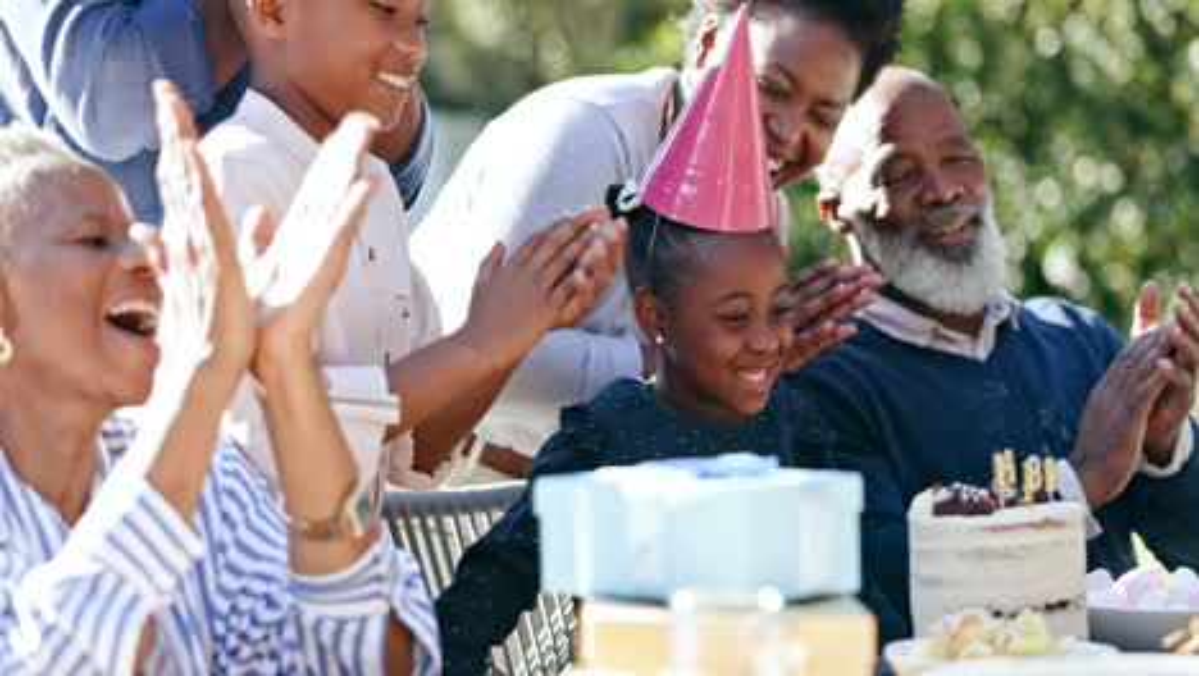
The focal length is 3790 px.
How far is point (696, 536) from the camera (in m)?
3.570
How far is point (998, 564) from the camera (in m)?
4.947
